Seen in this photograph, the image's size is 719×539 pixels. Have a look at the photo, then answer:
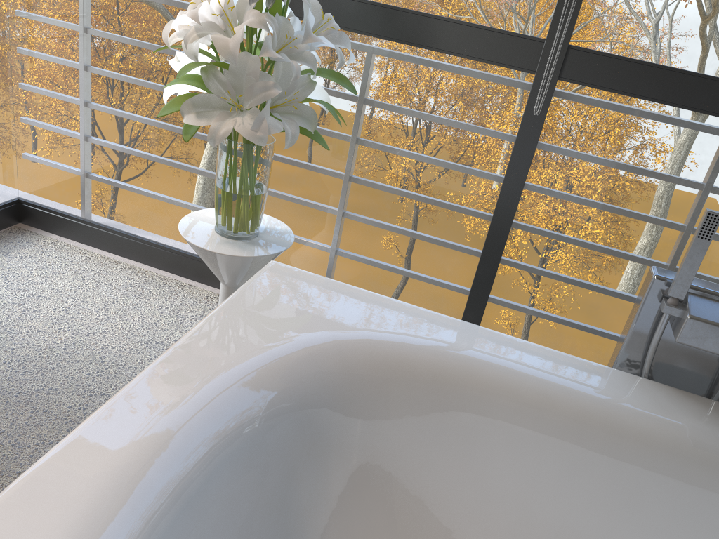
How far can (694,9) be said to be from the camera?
2.99 metres

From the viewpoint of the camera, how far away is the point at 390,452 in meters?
1.25

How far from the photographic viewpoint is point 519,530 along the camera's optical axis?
1.24 meters

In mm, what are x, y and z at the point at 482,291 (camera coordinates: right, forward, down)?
(392, 1983, 90)

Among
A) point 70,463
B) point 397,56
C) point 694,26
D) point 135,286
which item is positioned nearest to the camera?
point 70,463

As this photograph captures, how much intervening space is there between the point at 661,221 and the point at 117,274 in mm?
3814

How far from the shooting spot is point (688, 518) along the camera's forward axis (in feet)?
3.85

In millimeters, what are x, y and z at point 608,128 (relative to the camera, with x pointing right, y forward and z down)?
(12283, 30726, -6640)

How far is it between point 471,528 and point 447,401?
0.85ft

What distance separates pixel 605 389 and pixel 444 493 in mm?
387

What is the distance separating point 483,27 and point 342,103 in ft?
6.77

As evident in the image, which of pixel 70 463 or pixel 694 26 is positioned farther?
pixel 694 26

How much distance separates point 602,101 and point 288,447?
4291 millimetres

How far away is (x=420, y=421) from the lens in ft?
4.11

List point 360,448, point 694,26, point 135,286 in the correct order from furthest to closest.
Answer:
1. point 694,26
2. point 135,286
3. point 360,448

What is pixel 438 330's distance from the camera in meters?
1.34

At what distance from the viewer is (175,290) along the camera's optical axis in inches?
88.6

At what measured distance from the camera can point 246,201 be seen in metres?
1.56

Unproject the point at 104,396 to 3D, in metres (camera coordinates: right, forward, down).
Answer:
(-0.70, 1.70, 0.36)

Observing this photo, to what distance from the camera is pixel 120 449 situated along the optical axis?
2.89 ft

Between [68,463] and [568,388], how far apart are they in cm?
90

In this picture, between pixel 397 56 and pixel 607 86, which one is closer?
pixel 607 86
